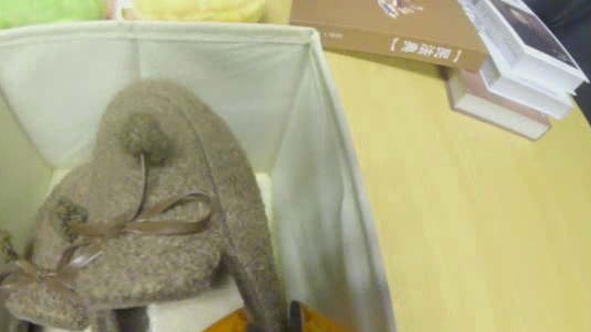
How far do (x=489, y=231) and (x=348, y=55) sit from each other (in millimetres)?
311

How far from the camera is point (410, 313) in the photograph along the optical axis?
11.51 inches

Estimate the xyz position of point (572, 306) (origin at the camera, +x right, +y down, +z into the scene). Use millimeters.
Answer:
(356, 202, 322)

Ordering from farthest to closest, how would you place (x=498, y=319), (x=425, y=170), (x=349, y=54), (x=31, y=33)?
(x=349, y=54)
(x=425, y=170)
(x=498, y=319)
(x=31, y=33)

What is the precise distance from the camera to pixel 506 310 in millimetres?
309

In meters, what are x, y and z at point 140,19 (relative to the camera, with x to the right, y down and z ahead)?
(-0.170, -0.186, 0.339)

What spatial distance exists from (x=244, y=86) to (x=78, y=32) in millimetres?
101

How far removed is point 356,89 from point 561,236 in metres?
0.358

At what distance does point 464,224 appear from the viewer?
14.04 inches

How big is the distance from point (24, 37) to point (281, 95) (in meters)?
0.158

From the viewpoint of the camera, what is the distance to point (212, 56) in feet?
0.594

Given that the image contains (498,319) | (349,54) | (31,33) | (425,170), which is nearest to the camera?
(31,33)

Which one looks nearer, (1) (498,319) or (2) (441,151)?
(1) (498,319)

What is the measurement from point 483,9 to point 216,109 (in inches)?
20.99

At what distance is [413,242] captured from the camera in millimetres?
336

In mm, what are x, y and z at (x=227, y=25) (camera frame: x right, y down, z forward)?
(-34, -82, 168)

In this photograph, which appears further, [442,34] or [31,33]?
[442,34]

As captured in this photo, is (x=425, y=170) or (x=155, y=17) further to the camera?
(x=425, y=170)

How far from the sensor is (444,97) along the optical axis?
46.2 centimetres

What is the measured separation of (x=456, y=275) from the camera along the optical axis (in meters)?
0.322

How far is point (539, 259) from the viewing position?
0.351 meters

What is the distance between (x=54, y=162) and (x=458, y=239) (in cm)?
38.8

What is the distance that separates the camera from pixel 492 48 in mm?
451
